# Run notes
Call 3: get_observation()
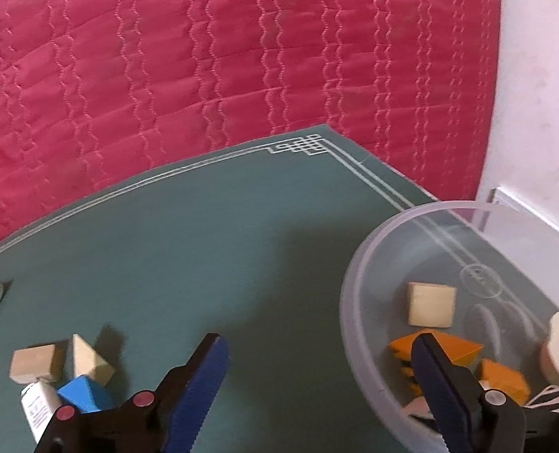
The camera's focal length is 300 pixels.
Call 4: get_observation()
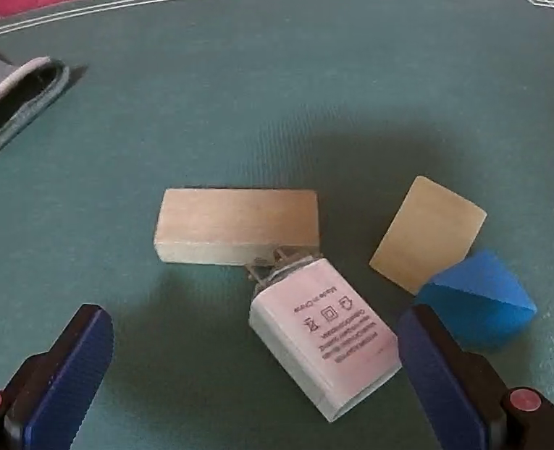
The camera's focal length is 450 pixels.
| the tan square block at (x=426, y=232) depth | 5.9 inches |
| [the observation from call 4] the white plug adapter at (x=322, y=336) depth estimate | 4.9 inches |
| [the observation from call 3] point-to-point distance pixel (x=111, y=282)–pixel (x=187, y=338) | 4.3 inches |
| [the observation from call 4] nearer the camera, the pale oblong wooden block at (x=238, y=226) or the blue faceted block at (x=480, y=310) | The blue faceted block |
